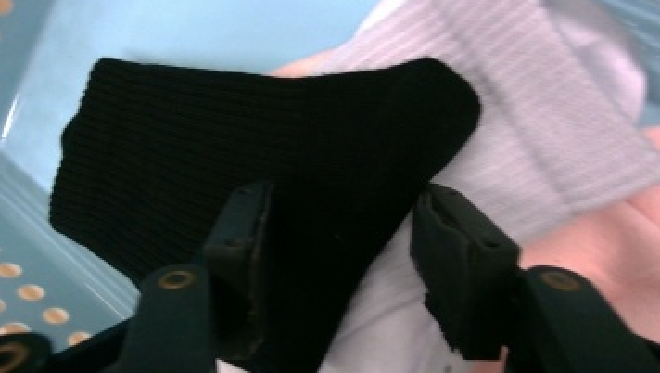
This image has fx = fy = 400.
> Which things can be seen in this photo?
Black sock, lavender and pink fabric, blue container, gripper fingers
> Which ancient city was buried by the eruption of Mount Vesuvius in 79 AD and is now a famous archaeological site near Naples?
The city was Pompeii.
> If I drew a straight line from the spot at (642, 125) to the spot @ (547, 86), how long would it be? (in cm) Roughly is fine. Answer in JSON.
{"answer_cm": 4}
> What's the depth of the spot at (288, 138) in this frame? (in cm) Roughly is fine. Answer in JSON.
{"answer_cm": 11}
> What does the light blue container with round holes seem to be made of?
Plastic
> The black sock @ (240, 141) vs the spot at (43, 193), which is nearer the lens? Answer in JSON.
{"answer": "black sock @ (240, 141)"}
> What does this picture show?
A black ribbed sock lies on pale lavender and pink fabric in a light blue container, with dark gripper fingers reaching in from the bottom.
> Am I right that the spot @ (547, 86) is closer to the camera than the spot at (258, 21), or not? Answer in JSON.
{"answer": true}
